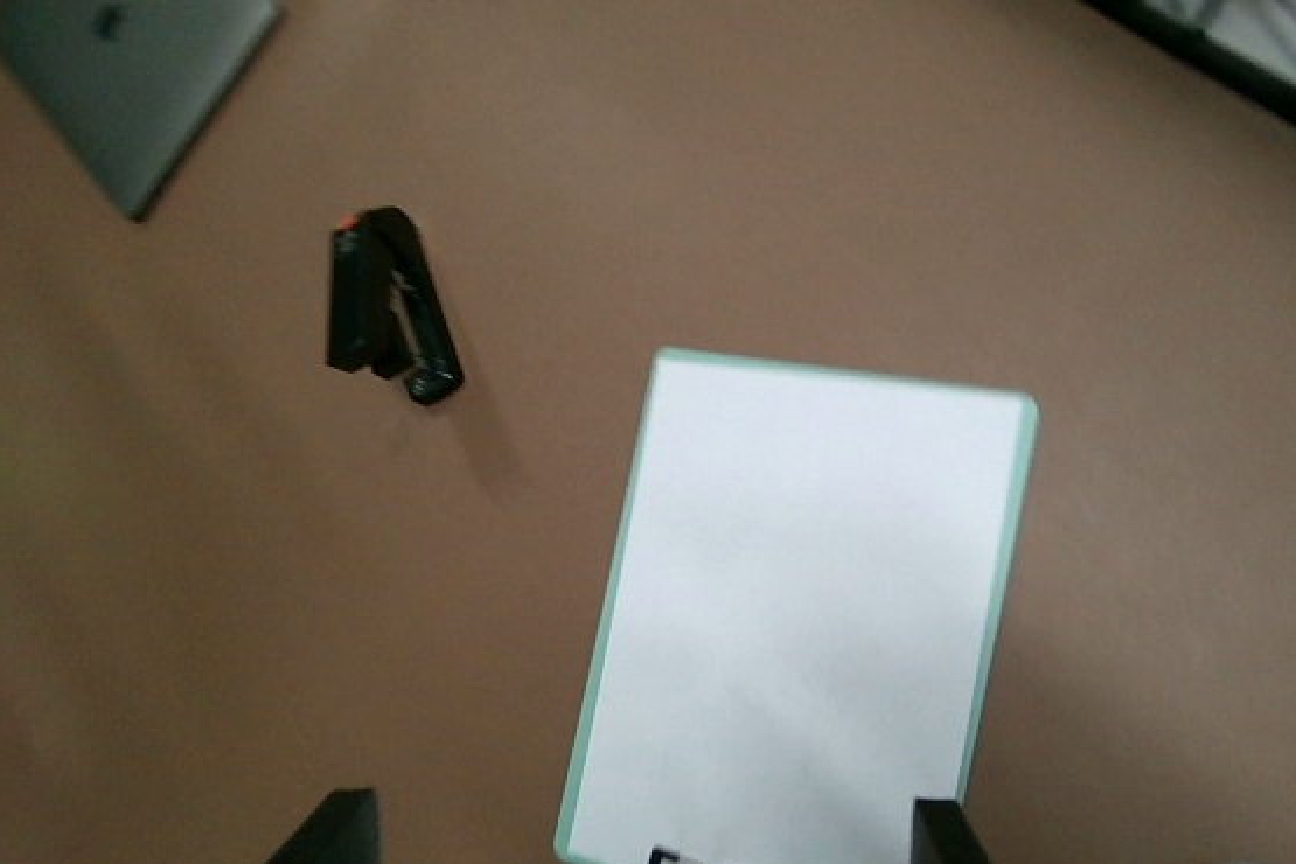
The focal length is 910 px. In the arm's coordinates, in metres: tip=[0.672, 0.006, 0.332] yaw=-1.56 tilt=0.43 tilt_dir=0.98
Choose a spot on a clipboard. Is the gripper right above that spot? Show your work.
Clipboard: at (797, 624)
Going straight down, the gripper lands at: (914, 673)
Gap right in the image ≈ -0.063 m
Gap up in the image ≈ 0.027 m
Image right, in the arm's axes = (cos(yaw), sin(yaw)) = (cos(-1.56), sin(-1.56)) = (0.011, -1.000)
Image up, in the arm's axes = (-sin(yaw), cos(yaw)) = (1.000, 0.011)
Move = gap right × image right + gap up × image up = -0.063 × (0.011, -1.000) + 0.027 × (1.000, 0.011) = (0.026, 0.063) m
Goal = tip + move = (0.672, 0.006) + (0.026, 0.063) = (0.698, 0.069) m
Length of the move = √(0.026² + 0.063²) = 0.068 m
Lined up (within 0.02 m)? 0.068 ≥ 0.02, so no
